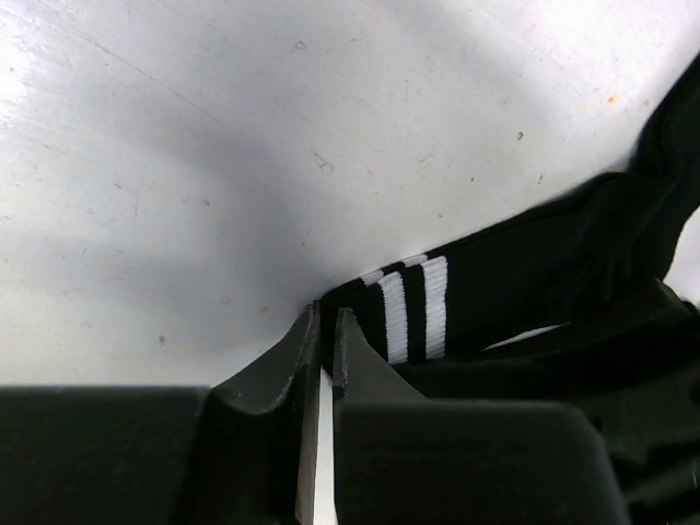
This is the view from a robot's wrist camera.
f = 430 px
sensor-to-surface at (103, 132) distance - 0.099 metres.
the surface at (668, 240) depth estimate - 0.218 metres.
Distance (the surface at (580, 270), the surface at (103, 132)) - 0.202 metres.
